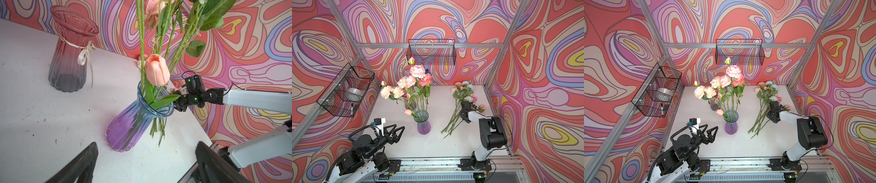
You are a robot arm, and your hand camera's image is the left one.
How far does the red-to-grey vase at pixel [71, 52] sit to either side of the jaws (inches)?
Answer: left by 7.7
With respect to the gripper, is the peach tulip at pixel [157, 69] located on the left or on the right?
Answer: right
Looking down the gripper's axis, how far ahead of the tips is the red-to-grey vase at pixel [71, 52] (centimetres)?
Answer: 22.3
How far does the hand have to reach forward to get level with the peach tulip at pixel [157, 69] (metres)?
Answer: 0.064
